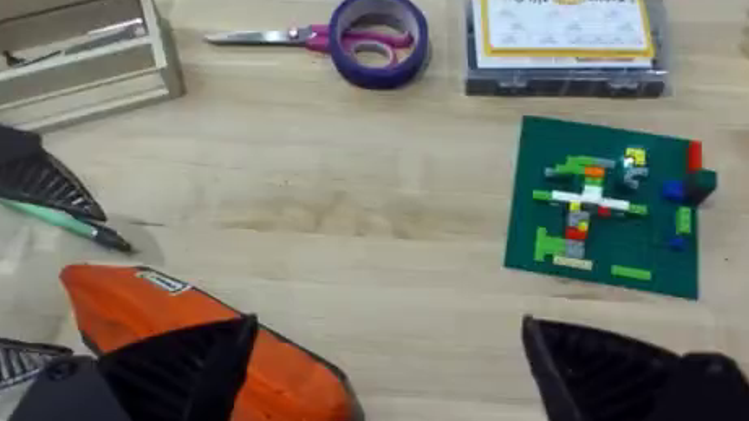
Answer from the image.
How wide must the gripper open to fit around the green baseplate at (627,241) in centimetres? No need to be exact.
15 cm
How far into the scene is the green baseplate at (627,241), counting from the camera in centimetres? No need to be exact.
51 cm
